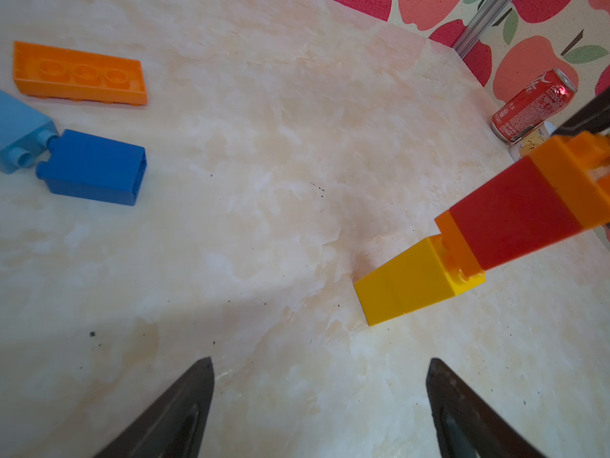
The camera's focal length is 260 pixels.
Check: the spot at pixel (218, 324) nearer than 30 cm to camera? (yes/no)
Yes

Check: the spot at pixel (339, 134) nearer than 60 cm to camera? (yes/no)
Yes

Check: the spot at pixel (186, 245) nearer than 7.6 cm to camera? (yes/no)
No

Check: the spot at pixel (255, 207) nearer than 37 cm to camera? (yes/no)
Yes

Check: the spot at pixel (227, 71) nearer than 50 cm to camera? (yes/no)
Yes

